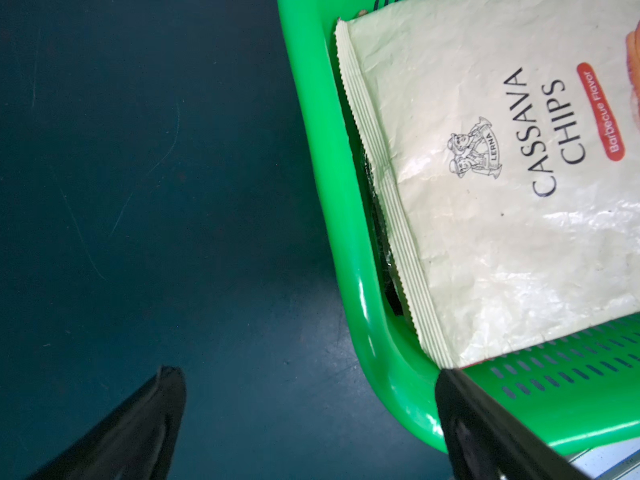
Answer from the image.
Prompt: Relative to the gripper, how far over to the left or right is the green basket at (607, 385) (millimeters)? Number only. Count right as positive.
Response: 135

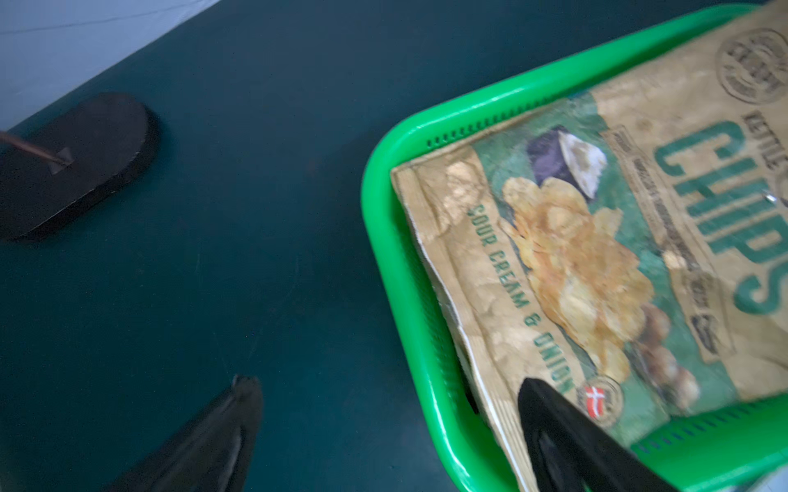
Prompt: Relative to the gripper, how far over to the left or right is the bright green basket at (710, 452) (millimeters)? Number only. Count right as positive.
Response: 183

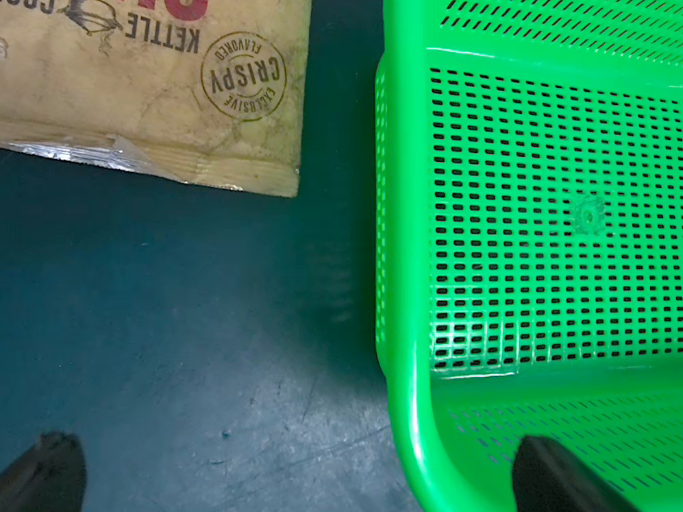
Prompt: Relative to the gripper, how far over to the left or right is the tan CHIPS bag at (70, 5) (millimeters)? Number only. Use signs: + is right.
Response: -106

